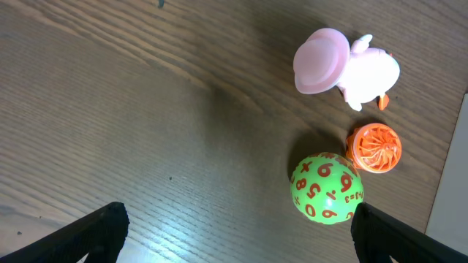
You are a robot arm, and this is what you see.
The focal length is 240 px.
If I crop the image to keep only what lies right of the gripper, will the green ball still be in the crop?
Yes.
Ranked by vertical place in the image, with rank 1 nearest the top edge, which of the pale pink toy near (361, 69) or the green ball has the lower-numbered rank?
The pale pink toy.
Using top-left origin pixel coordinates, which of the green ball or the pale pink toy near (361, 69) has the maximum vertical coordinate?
The green ball.
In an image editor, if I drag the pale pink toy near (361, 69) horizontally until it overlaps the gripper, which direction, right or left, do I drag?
Left.
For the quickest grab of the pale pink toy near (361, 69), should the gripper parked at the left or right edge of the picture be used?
Right.
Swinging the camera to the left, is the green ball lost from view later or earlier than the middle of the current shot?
Earlier.
